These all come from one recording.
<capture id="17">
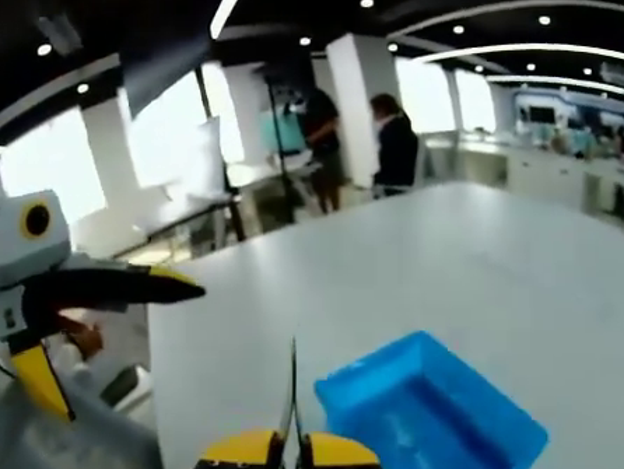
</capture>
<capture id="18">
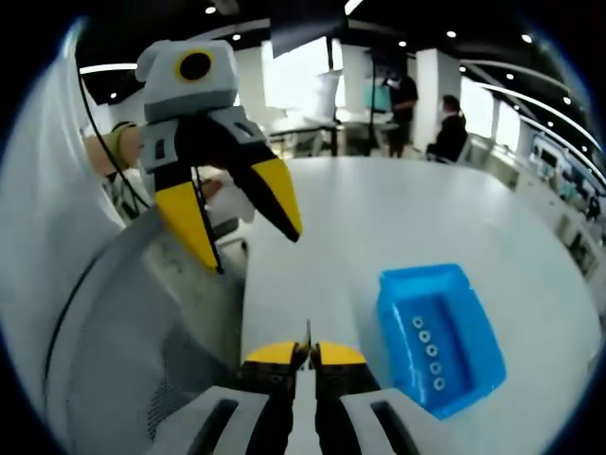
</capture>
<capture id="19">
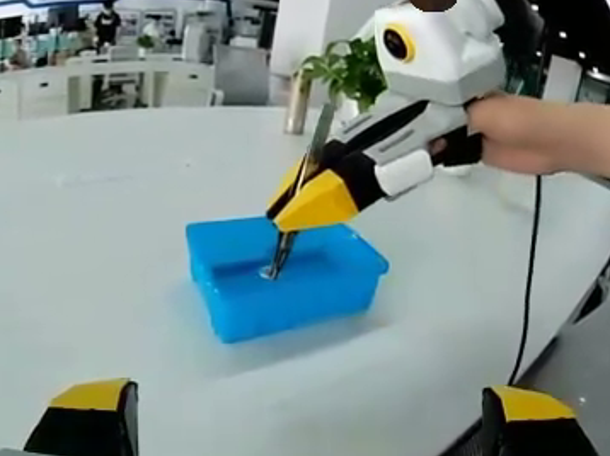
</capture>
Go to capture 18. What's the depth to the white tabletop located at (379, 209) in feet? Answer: Around 1.3 ft.
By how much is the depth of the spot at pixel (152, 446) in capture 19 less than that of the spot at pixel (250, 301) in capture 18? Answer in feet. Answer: 0.2 ft.
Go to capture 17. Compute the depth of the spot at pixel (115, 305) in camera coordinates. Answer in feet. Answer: Around 0.6 ft.
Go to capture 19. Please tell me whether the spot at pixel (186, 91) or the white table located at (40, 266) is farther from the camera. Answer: The spot at pixel (186, 91).
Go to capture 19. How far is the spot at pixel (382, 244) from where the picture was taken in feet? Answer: Around 1.6 ft.
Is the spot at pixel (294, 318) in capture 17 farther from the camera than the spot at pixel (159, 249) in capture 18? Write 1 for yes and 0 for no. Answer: 1
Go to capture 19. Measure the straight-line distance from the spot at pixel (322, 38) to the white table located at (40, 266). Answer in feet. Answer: Around 9.6 ft.
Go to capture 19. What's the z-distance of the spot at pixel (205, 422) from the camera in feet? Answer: Around 0.7 ft.
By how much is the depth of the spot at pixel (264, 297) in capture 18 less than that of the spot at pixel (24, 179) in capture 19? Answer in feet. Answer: 0.8 ft.
